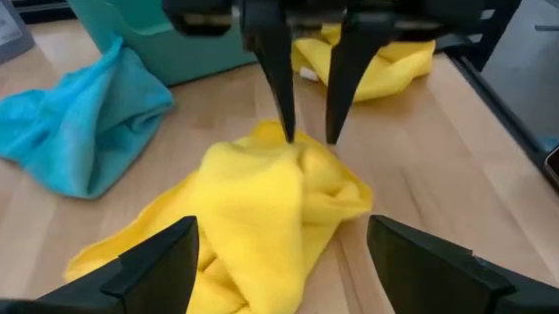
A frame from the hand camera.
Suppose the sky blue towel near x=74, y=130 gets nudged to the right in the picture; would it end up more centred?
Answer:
yes
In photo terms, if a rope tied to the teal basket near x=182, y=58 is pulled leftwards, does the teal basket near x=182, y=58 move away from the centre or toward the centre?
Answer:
away from the centre
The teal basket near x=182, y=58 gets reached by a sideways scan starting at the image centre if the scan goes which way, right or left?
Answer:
left
